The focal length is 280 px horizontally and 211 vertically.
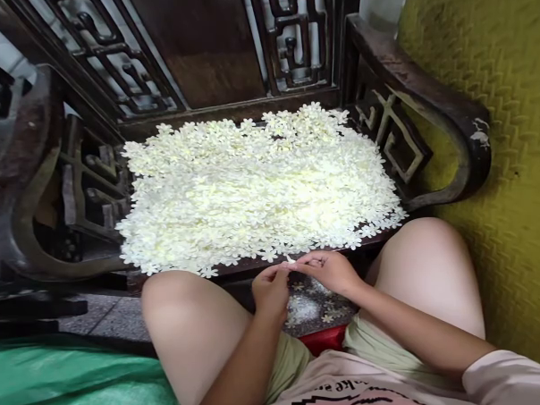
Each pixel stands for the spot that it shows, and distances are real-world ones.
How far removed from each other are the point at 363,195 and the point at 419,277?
9.64 inches

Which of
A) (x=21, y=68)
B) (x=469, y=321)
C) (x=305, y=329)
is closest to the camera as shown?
(x=469, y=321)

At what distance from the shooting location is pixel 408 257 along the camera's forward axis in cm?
40.6

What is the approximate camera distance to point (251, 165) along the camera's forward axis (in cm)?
57.3

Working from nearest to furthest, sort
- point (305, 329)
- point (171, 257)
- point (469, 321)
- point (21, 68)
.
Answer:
point (469, 321), point (171, 257), point (21, 68), point (305, 329)

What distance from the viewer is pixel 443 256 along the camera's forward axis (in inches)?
14.89

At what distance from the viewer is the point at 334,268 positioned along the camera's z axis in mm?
383

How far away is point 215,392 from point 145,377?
10.74 inches

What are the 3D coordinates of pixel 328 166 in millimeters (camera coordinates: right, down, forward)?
(112, -87, 544)

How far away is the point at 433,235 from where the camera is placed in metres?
0.40

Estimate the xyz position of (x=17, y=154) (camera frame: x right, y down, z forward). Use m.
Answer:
(-0.349, -0.082, 0.472)

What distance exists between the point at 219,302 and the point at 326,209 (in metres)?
0.29

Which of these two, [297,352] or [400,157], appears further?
[400,157]

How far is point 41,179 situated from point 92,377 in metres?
0.49

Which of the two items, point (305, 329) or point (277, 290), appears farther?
point (305, 329)

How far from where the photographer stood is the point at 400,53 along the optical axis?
0.52 metres

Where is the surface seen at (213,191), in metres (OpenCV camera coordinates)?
(-0.090, -0.022, 0.496)

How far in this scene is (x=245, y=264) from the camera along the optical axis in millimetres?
548

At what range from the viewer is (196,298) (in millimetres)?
394

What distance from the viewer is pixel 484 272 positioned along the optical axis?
40.7 cm

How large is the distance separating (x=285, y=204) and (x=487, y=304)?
41.5cm

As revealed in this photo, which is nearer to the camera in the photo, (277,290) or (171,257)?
(277,290)

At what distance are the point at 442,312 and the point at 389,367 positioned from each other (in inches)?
5.04
